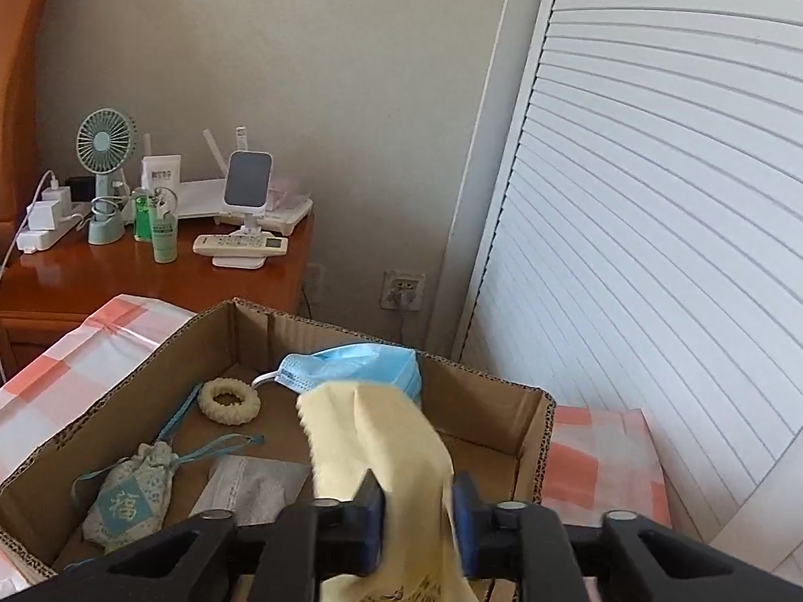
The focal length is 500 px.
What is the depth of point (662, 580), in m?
0.063
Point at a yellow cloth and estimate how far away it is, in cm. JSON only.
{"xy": [360, 426], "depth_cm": 15.1}
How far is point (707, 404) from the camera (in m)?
0.363
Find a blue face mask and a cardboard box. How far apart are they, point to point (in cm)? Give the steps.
Blue face mask: at (363, 362), depth ≈ 33.2 cm
Cardboard box: at (494, 426), depth ≈ 36.0 cm
Difference across the image ≈ 10.3 cm
Depth difference = 36.0 − 33.2 = 2.8 cm
Distance = √(difference across the image² + depth difference²) = √(10.3² + 2.8²) = 10.7 cm
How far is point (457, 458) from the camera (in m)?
0.356
